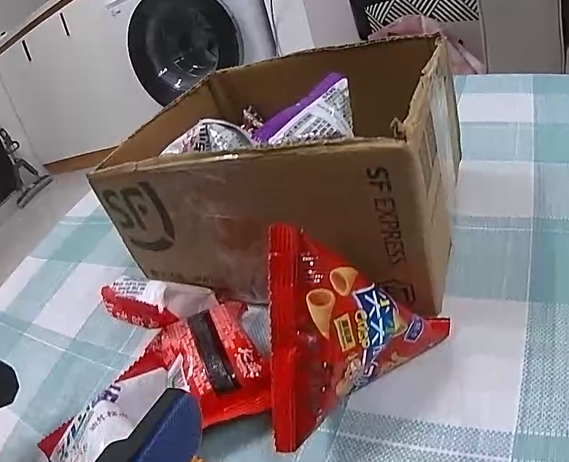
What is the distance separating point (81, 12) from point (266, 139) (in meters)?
2.350

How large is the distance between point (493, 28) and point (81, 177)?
2.470 meters

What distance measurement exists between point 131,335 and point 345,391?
0.179m

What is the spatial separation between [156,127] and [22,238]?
2.347 metres

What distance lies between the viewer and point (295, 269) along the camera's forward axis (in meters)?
0.185

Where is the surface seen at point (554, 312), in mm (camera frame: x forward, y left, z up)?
(213, -148, -45)

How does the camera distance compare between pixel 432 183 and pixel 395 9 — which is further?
pixel 395 9

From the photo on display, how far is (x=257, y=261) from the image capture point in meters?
0.267

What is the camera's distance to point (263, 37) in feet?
5.574

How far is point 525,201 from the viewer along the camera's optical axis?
0.297 meters

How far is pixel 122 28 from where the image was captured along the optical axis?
1.901 metres

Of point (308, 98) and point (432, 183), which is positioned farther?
point (308, 98)

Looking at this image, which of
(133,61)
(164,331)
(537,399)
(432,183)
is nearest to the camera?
(537,399)

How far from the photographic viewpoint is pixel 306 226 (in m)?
0.230

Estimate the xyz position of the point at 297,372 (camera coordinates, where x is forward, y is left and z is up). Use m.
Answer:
(0.182, -0.004, -0.059)

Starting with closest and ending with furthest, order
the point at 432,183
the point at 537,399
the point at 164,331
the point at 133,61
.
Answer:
1. the point at 537,399
2. the point at 432,183
3. the point at 164,331
4. the point at 133,61

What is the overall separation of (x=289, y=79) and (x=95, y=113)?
95.19 inches

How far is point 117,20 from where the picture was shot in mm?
1880

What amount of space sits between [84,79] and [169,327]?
2.494 metres

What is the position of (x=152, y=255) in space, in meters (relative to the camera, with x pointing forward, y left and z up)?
(0.315, 0.097, -0.016)

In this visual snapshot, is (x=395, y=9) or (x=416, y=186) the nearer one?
(x=416, y=186)

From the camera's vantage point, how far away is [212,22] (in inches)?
65.11

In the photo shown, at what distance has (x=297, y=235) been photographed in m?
0.187
